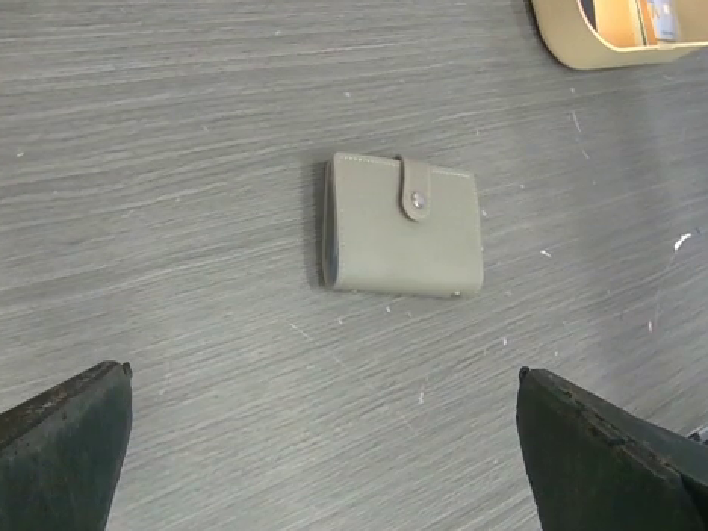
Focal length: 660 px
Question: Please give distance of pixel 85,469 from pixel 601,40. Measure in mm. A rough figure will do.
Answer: 456

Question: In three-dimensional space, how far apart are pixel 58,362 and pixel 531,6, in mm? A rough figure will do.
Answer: 413

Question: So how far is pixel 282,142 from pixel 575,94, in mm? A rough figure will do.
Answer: 262

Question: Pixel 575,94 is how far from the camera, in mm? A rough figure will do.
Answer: 512

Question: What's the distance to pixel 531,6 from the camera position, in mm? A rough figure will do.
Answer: 499

